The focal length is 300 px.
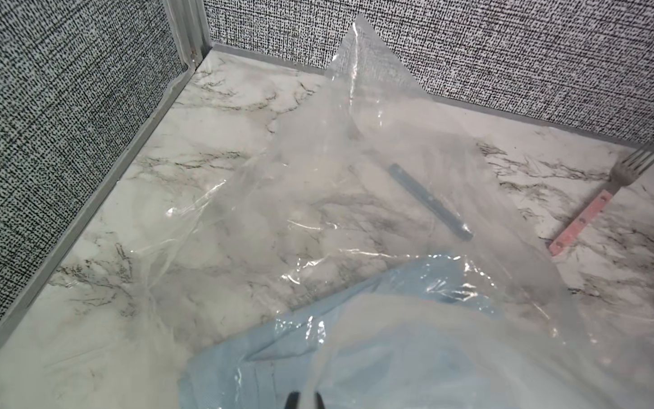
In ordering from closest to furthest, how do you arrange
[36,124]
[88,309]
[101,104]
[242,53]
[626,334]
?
[88,309], [36,124], [626,334], [101,104], [242,53]

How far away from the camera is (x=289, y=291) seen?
10.79 inches

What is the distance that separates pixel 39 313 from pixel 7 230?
0.095 meters

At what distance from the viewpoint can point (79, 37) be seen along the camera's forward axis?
1.008ft

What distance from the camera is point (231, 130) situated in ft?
1.214

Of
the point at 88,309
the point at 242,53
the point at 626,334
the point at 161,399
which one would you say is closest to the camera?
the point at 161,399

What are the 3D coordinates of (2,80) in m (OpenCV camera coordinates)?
(-0.284, -0.101, 0.246)

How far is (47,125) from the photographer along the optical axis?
0.287 m

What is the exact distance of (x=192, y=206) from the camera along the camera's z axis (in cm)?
30.6

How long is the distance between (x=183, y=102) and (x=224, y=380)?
32.1 centimetres

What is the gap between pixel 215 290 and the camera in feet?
0.866

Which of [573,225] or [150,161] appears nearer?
[150,161]

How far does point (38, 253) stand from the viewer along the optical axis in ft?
0.970

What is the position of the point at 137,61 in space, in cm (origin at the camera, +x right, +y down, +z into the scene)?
(-24.9, -17.4, 38.8)

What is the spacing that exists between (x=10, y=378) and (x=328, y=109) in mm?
406

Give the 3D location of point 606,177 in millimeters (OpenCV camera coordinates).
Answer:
(335, -28, 406)

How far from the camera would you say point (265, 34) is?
0.466 metres

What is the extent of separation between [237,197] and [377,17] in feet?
0.972

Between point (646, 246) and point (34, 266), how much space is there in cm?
66.3

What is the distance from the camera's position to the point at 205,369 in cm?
21.9

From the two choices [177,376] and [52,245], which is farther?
[52,245]

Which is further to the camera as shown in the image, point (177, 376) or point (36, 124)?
point (36, 124)

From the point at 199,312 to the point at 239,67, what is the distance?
32.8 centimetres
